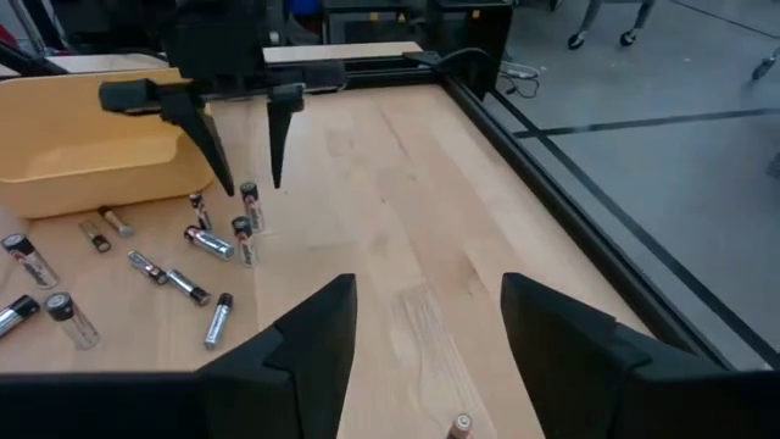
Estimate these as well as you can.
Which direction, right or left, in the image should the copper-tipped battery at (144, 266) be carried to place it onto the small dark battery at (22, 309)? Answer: left
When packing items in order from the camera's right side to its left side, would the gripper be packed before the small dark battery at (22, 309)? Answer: yes
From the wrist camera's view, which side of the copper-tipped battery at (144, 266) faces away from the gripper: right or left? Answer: left
